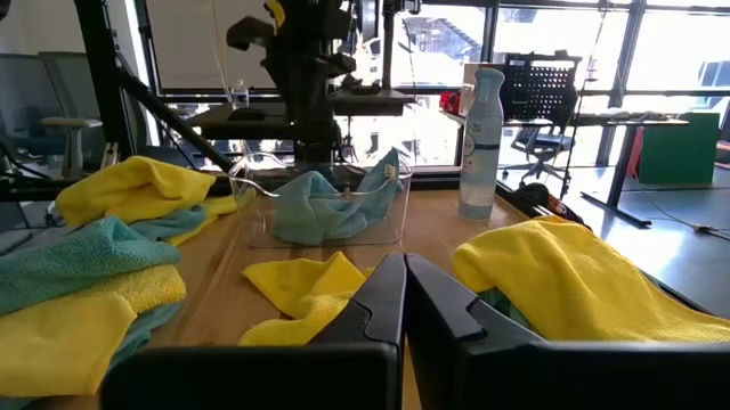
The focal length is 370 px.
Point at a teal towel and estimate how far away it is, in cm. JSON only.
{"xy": [105, 249], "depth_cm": 32.7}
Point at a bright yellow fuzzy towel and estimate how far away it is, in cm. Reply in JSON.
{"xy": [308, 286], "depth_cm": 41.7}
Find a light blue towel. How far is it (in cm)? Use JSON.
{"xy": [317, 216], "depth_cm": 51.5}
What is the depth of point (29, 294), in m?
0.311
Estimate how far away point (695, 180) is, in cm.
362.1
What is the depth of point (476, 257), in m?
0.350
